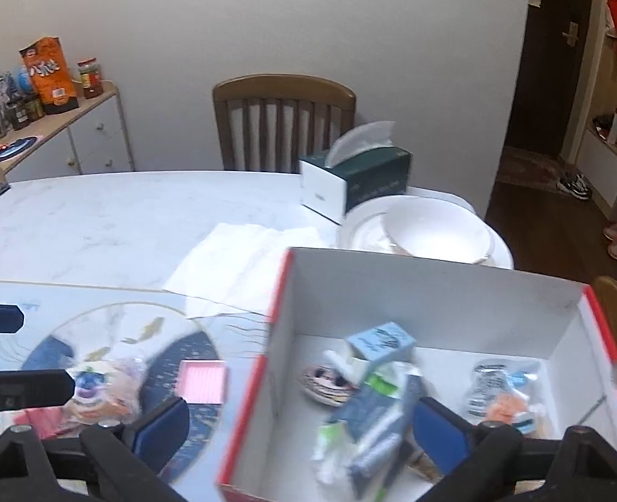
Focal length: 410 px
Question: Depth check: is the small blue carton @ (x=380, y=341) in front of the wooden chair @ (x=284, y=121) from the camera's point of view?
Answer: yes

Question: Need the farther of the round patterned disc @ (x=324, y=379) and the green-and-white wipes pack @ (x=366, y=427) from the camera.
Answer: the round patterned disc

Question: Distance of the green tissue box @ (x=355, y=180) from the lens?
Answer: approximately 52.2 centimetres

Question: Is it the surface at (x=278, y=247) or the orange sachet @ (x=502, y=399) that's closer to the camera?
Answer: the orange sachet @ (x=502, y=399)

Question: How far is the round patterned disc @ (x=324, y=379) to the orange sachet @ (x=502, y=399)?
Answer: approximately 15.4 centimetres

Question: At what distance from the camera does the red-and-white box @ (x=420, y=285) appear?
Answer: approximately 34.0 centimetres

